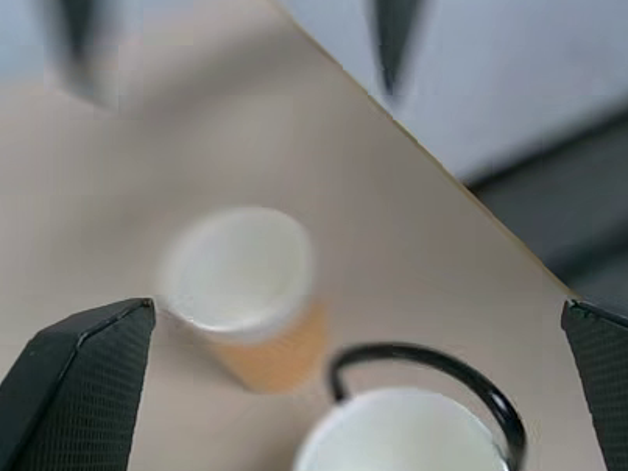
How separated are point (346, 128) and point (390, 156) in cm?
4.4

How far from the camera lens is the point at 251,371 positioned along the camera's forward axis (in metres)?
0.313

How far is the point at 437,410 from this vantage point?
0.726ft

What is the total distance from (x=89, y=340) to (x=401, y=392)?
0.163m

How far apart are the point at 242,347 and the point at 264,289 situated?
0.030 meters

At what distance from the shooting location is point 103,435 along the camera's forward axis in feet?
0.253

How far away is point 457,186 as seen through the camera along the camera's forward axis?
0.403 metres

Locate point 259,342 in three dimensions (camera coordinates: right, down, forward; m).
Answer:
(-0.026, 0.050, 0.287)

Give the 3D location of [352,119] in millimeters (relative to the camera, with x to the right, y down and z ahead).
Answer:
(28, -85, 459)

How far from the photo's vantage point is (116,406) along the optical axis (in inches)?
3.26

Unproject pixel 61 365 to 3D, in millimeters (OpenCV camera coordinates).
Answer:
(-29, 15, 68)

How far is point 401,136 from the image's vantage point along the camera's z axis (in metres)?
0.440

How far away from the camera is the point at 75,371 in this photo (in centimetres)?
7.0

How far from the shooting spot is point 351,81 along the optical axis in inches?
19.10

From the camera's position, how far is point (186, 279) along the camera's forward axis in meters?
0.291

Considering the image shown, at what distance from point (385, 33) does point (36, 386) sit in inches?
5.73
